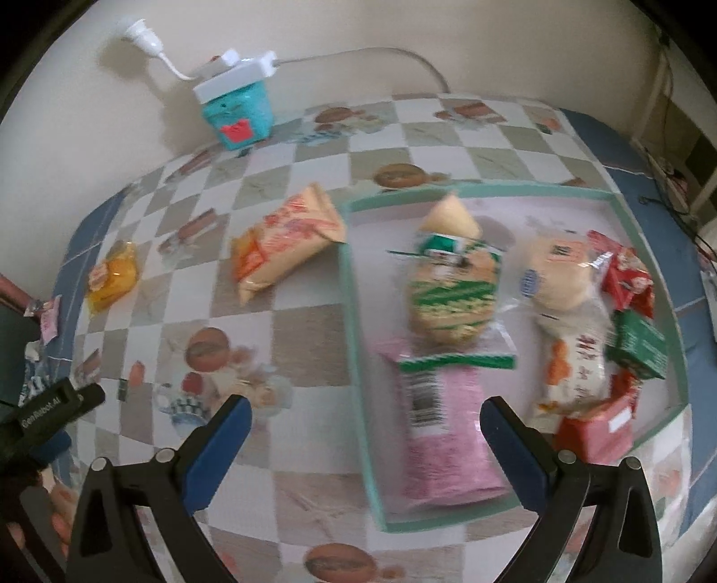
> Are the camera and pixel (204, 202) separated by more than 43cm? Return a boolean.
False
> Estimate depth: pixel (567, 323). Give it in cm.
15.5cm
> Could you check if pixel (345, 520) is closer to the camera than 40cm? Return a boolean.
True
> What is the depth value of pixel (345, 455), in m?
0.167m
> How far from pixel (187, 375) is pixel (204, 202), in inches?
8.4in
